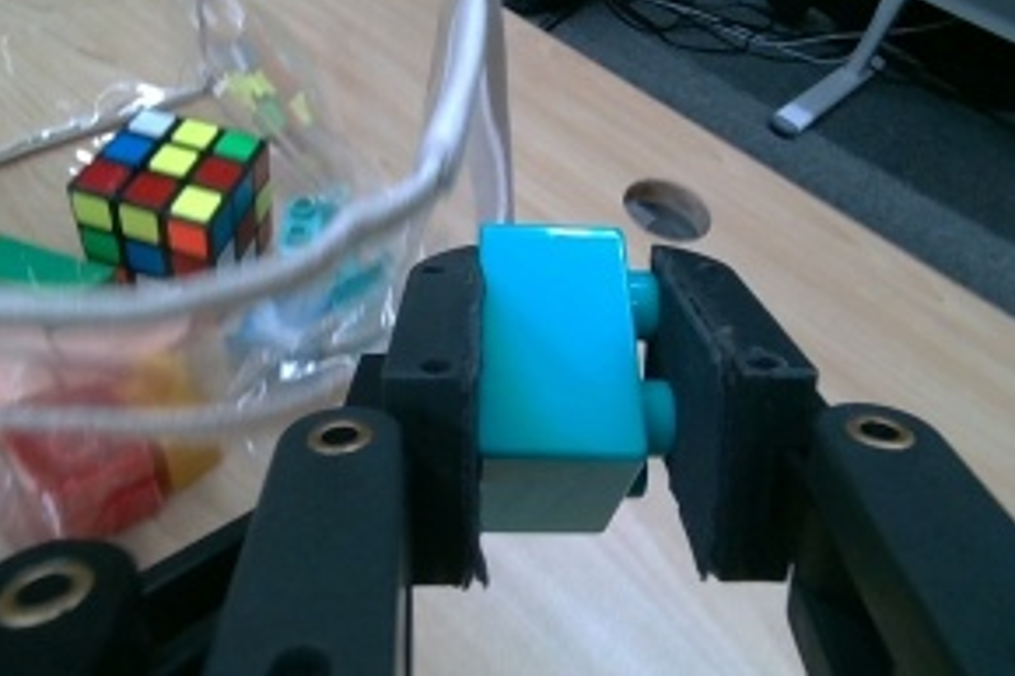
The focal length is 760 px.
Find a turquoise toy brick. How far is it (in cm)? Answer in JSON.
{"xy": [572, 415], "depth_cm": 8.5}
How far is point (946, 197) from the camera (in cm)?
163.6
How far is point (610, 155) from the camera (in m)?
0.448
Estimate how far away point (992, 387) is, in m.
0.375
